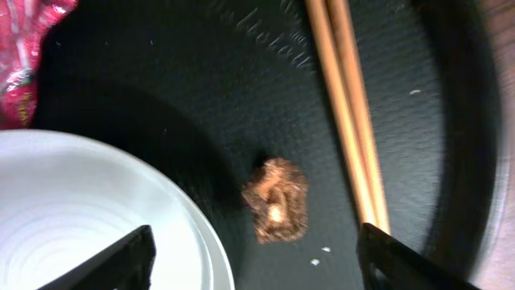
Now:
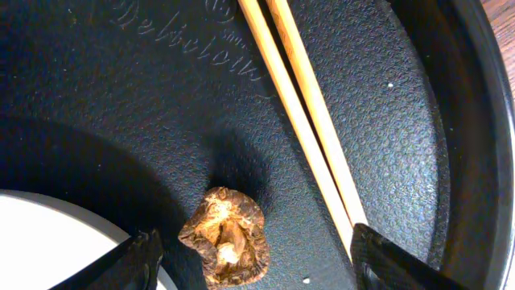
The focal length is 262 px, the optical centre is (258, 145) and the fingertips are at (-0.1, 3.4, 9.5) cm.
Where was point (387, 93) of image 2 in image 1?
[411, 98]
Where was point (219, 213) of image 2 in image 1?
[272, 177]
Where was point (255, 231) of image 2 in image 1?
[298, 197]
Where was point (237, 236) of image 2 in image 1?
[282, 199]
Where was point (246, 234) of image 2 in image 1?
[289, 199]
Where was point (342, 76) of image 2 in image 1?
[379, 79]
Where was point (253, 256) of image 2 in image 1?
[291, 219]
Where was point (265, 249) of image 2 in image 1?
[304, 213]
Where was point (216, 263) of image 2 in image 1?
[267, 219]
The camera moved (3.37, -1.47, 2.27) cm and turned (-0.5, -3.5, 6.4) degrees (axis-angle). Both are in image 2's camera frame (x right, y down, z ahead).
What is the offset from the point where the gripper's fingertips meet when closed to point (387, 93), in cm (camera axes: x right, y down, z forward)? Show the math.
Same point in image 1: (411, 98)
Lens distortion: small
With the camera's turn undone = (411, 98) rotated by (0.5, 3.5, -6.4) degrees = (427, 75)
Parallax in x = 427 - 387 = 40 px
Pixels from centre = 427 - 258 = 169 px
Depth = (focal length * move right - pixels from centre * move ahead) / parallax = (262 * 3.37 - 169 * 2.27) / 40 = (882.94 - 383.63) / 40 = 499.31 / 40 = 12.5 cm
Right of the camera = (x - centre x) * depth / focal length = (387 - 258) * 12.5 / 262 = 6.2 cm
Down from the camera = (y - centre y) * depth / focal length = (93 - 145) * 12.5 / 262 = -2.5 cm
Offset = (right, down, depth) - fingertips = (6.2, -2.5, 12.5) - (-0.1, 3.4, 9.5) = (6.3, -5.9, 3.0) cm
Between the fingers? no
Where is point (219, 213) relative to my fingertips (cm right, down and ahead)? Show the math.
Same point in image 1: (272, 177)
Lens distortion: small
With the camera's turn undone = (272, 177) rotated by (0.5, 3.5, -6.4) degrees = (291, 172)
Parallax in x = 291 - 219 = 72 px
Pixels from centre = 291 - 258 = 33 px
Depth = (focal length * move right - pixels from centre * move ahead) / parallax = (262 * 3.37 - 33 * 2.27) / 72 = (882.94 - 74.91) / 72 = 808.03 / 72 = 11.2 cm
Right of the camera = (x - centre x) * depth / focal length = (219 - 258) * 11.2 / 262 = -1.7 cm
Down from the camera = (y - centre y) * depth / focal length = (213 - 145) * 11.2 / 262 = 2.9 cm
Offset = (right, down, depth) - fingertips = (-1.7, 2.9, 11.2) - (-0.1, 3.4, 9.5) = (-1.6, -0.5, 1.7) cm
Between the fingers? no
